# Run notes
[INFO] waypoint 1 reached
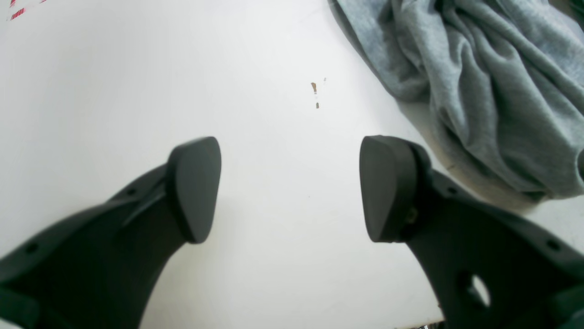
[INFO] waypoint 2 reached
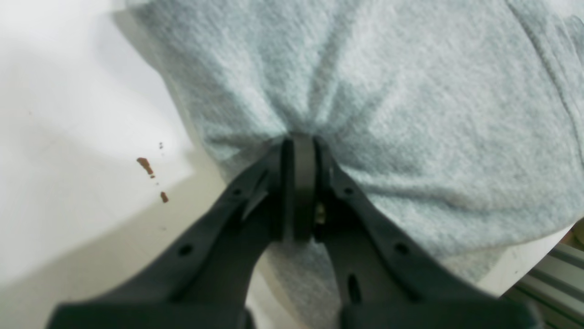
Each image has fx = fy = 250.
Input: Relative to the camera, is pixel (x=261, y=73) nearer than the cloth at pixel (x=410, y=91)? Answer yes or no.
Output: Yes
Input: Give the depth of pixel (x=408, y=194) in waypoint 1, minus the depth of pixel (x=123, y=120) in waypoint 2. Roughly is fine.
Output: -4 cm
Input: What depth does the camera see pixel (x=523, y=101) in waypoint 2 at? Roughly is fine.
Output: 16 cm
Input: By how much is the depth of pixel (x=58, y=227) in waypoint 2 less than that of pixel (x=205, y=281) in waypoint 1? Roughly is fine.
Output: 9 cm
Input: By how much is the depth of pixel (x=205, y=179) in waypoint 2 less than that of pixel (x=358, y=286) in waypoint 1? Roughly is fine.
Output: 7 cm
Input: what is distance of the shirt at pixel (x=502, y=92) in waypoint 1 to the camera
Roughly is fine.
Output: 18 cm
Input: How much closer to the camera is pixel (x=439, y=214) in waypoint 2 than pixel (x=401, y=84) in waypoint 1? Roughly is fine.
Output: 7 cm
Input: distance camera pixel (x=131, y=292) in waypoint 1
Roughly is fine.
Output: 7 cm
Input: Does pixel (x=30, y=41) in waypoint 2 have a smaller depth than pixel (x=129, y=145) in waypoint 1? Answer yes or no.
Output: Yes
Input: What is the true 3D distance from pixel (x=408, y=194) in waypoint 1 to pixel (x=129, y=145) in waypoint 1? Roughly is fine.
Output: 24 cm
